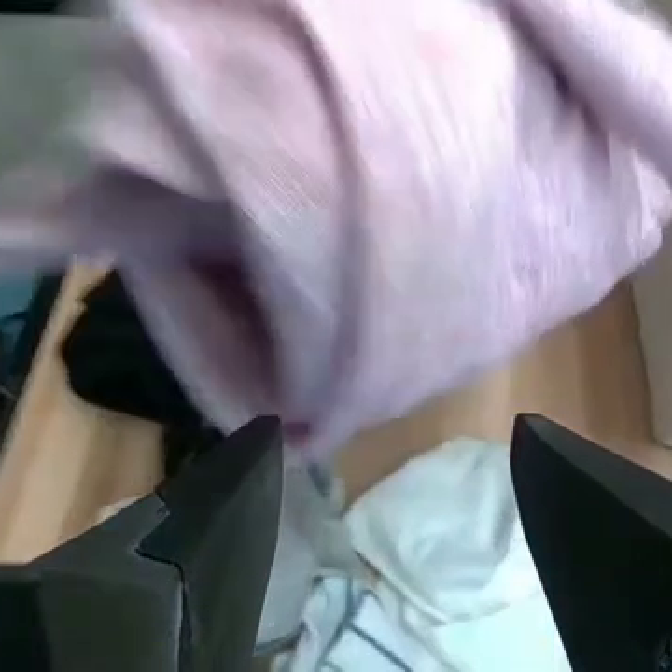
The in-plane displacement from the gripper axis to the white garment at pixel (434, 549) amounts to 4.0 centimeters right and 15.7 centimeters down.
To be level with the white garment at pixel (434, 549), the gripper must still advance 15.9 centimeters.
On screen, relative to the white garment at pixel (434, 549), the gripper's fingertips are higher.
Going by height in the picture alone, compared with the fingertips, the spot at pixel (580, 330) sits higher.
